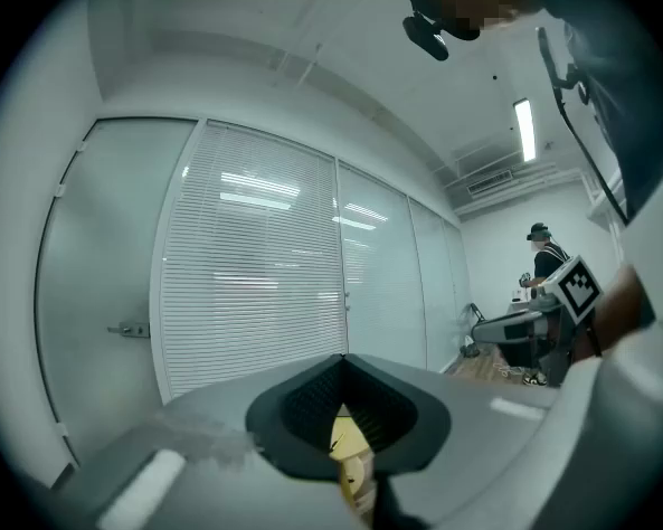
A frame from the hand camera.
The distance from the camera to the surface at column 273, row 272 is 98 cm.
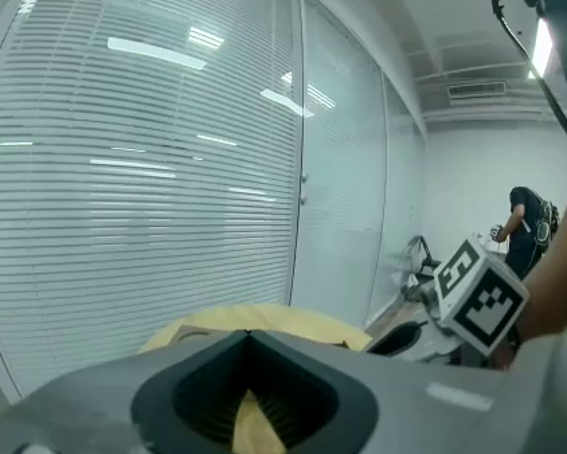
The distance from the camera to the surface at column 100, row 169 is 37 cm.
